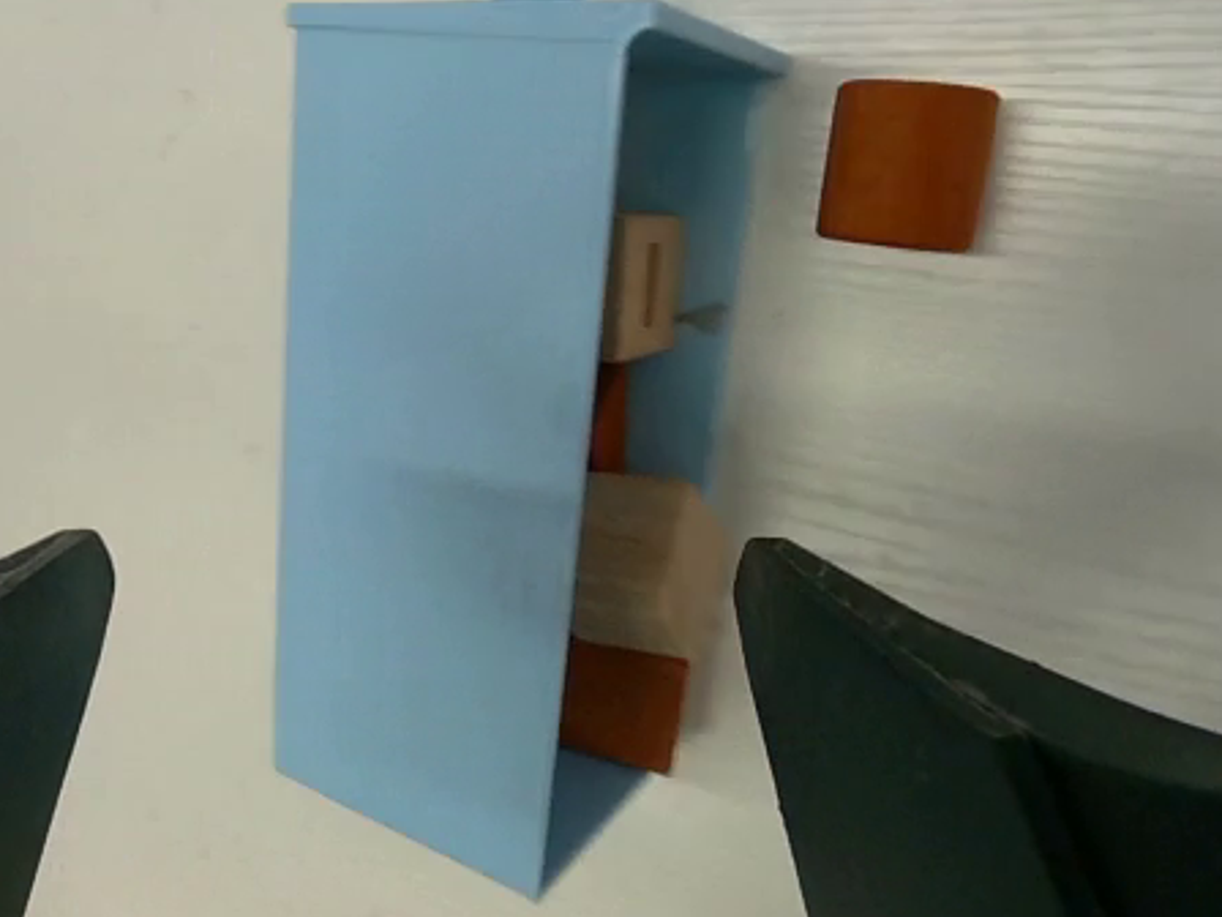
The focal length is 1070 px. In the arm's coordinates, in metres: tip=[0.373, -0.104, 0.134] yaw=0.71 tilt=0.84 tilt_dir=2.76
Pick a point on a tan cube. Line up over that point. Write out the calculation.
Tan cube: pixel (645, 274)
Spot straight below the gripper: (548, 492)
Gap right in the image ≈ 0.003 m
Gap up in the image ≈ 0.039 m
Image right, in the arm's axes = (cos(yaw), sin(yaw)) = (cos(0.71), sin(0.71)) = (0.758, 0.652)
Image up, in the arm's axes = (-sin(yaw), cos(yaw)) = (-0.652, 0.758)
Move = gap right × image right + gap up × image up = 0.003 × (0.758, 0.652) + 0.039 × (-0.652, 0.758) = (-0.023, 0.032) m
Goal = tip + move = (0.373, -0.104) + (-0.023, 0.032) = (0.350, -0.072) m
Length of the move = √((-0.023)² + 0.032²) = 0.039 m
Lined up to begin with (within 0.02 m)? 0.039 ≥ 0.02, so no
